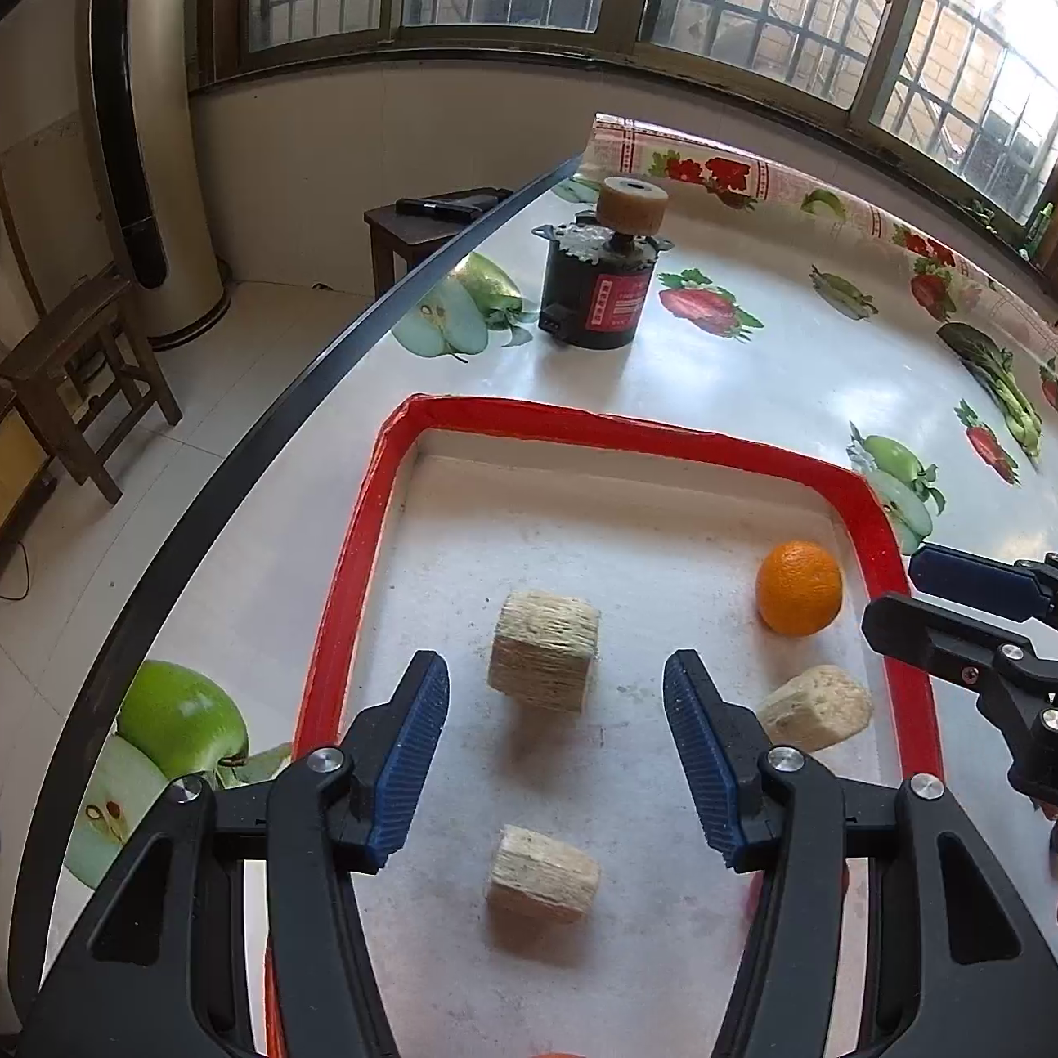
<question>Is the orange near <799, 586> closer to the right or left edge of the photo?</question>
<answer>right</answer>
<question>With y measured upward from the image's bottom edge, is the y of the black motor near <601, 286> less than the y of the ribbed beige chunk near <545, 662>?</question>
<answer>no</answer>
<question>If a cover slid in from the right edge of the image, would the orange near <799, 586> be hidden before or after the black motor near <601, 286>?</question>
<answer>before</answer>
<question>With view-space z negative in front of the camera, would the black motor near <601, 286> or the ribbed beige chunk near <545, 662> have a z of greater magnitude? Answer the black motor near <601, 286> or the ribbed beige chunk near <545, 662>.</question>
<answer>the black motor</answer>
